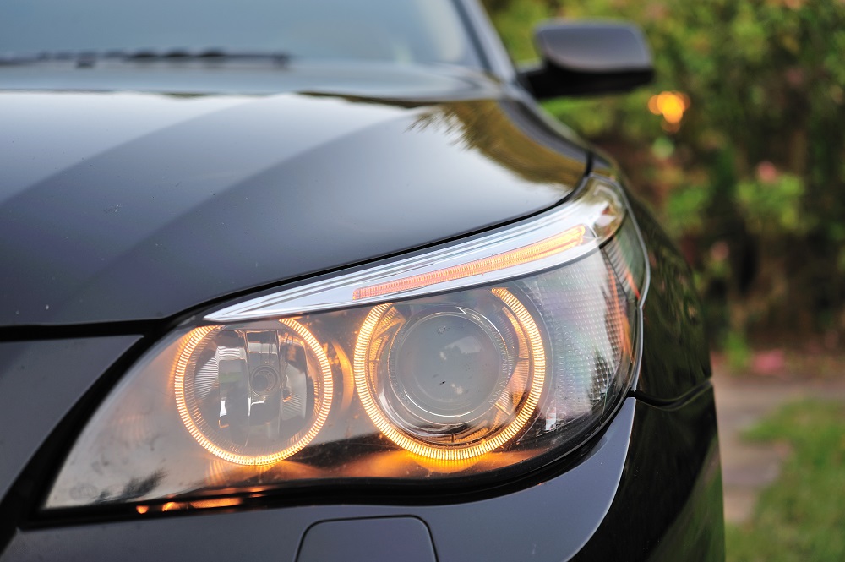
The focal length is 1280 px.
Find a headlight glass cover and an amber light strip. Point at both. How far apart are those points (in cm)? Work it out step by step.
Headlight glass cover: pixel (383, 371), depth ≈ 96.2 cm
Amber light strip: pixel (481, 265), depth ≈ 98.5 cm
Offset across the image ≈ 11.0 cm
Depth offset = 98.5 - 96.2 = 2.3 cm
Distance = sqrt(offset across the image^2 + depth offset^2) = sqrt(11.0^2 + 2.3^2) = 11.2 cm
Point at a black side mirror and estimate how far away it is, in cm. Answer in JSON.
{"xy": [589, 58], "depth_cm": 200.7}
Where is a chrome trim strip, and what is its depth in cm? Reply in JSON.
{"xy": [449, 257], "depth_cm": 98.5}
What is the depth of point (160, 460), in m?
0.922
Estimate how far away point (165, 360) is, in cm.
92.9
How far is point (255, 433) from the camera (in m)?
0.942
